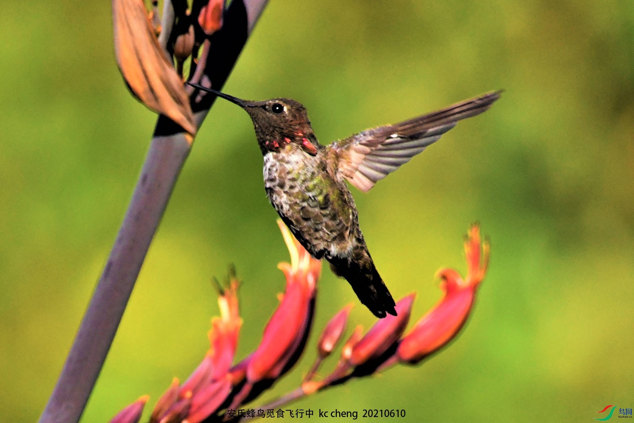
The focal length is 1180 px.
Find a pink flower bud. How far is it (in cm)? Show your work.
Pixel: (448, 305)
Opposite edges: (411, 363), (486, 243)
Size in pixels = sqrt((486 - 411)^2 + (363 - 243)^2) = 142 px
Physical size: about 4.5 cm
Distance from the camera = focal length * physical size / size in pixels = 1180 * 4.5 / 142 = 37.4 cm
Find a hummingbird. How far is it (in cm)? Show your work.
Pixel: (328, 174)
Opposite edges: (282, 219), (500, 92)
Size in pixels = sqrt((500 - 282)^2 + (219 - 92)^2) = 252 px
Physical size: about 7.4 cm
Distance from the camera = focal length * physical size / size in pixels = 1180 * 7.4 / 252 = 34.7 cm
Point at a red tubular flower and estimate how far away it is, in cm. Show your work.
Pixel: (287, 313)
Opposite edges: (267, 378), (306, 251)
Size in pixels = sqrt((306 - 267)^2 + (378 - 251)^2) = 133 px
Physical size: about 4.0 cm
Distance from the camera = focal length * physical size / size in pixels = 1180 * 4.0 / 133 = 35.5 cm
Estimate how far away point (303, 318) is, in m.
0.354
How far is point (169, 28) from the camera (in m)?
0.296
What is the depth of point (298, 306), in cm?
35.5
